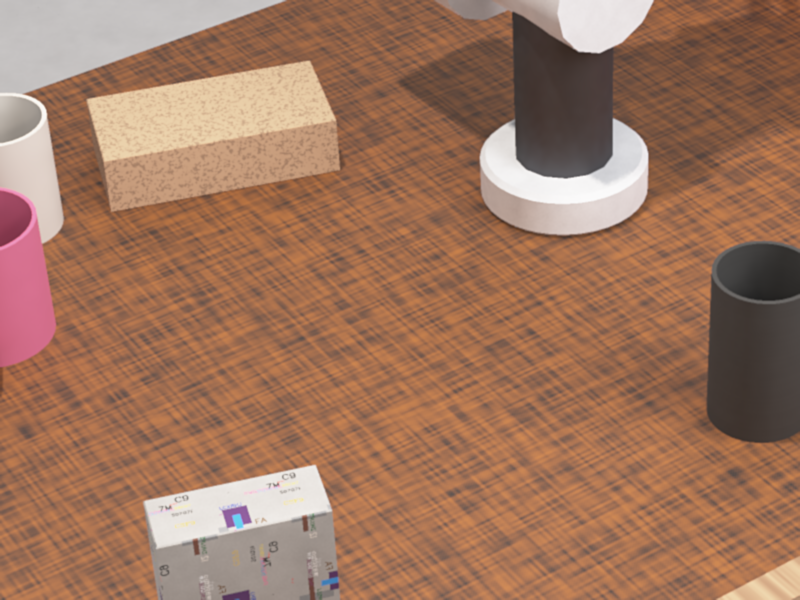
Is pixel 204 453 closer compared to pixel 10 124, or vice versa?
pixel 204 453

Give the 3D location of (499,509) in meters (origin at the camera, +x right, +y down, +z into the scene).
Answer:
(0.062, 0.130, 1.456)

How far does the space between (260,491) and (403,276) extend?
44.7 cm

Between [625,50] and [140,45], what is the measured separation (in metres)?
1.50

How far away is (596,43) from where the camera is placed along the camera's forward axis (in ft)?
5.26

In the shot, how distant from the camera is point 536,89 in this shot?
164.6 cm

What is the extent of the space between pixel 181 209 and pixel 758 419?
0.49 metres

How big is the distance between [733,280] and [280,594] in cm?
40.7

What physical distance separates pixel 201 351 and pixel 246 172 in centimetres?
20.0

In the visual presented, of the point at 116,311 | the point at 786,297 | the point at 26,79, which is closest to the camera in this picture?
the point at 786,297

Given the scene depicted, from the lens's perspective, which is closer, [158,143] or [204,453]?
[204,453]

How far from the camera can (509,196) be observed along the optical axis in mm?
1681

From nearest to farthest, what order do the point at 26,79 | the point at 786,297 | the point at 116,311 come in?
the point at 786,297
the point at 116,311
the point at 26,79

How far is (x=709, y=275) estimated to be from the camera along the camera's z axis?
164.0cm

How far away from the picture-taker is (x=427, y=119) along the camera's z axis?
5.975 feet

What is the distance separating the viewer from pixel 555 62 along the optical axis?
162.6 centimetres

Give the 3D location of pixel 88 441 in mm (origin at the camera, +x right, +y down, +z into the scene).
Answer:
(-204, 93, 1528)

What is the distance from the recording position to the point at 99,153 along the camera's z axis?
174.6 cm

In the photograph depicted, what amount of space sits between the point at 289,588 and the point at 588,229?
1.710 ft

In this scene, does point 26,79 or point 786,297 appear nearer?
point 786,297

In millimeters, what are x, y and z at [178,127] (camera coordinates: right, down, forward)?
(-165, -129, 1743)

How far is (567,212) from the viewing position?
5.479 ft

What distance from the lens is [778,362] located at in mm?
1455
